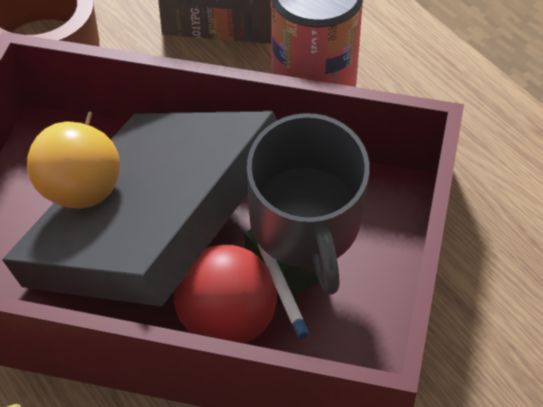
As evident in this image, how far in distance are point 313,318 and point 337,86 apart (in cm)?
18.5

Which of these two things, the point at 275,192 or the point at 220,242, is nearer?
the point at 275,192

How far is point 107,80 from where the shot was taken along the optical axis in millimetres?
899

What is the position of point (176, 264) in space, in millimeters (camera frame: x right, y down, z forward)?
(-64, 41, 736)

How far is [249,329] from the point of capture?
74.9cm

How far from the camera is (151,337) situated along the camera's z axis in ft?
2.33

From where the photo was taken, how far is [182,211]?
0.75 meters

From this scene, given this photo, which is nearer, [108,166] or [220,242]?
[108,166]

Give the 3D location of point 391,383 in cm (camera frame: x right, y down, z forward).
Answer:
(7.5, 11.3, 68.6)

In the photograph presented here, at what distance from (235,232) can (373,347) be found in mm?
147

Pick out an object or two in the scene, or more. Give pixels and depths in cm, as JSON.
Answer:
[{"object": "box", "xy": [145, 210], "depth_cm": 77.3}, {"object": "mug", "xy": [310, 186], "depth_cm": 79.8}]

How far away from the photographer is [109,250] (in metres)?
0.75

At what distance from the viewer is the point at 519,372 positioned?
0.78 meters

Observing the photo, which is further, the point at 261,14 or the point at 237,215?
the point at 261,14

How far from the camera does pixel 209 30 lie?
99.4 cm

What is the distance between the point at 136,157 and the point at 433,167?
0.793ft

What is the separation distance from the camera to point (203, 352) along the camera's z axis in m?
0.70

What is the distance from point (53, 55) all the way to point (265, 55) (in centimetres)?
19.9
